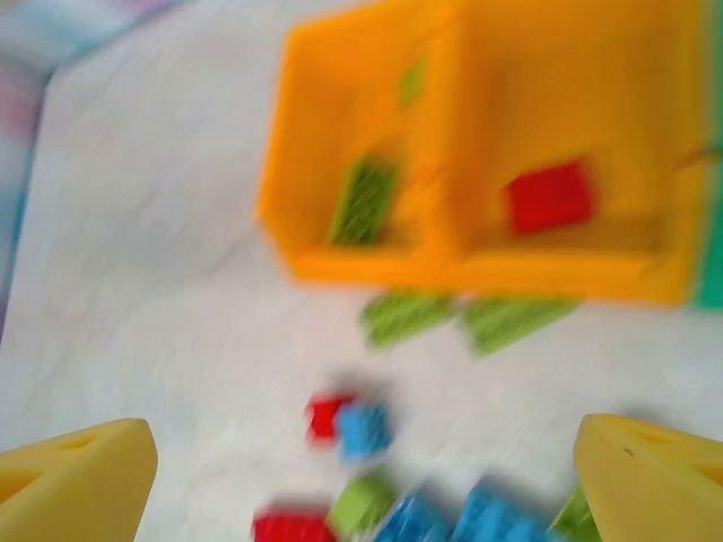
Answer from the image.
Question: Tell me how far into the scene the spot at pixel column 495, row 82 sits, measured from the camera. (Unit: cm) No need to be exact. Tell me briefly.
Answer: 31cm or so.

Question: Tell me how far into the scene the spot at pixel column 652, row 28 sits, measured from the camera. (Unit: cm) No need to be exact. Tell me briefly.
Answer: 25cm or so.

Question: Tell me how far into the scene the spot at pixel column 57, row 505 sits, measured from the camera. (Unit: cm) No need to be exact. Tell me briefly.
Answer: 6cm or so.

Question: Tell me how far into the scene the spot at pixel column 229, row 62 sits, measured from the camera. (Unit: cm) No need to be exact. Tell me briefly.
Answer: 47cm or so.

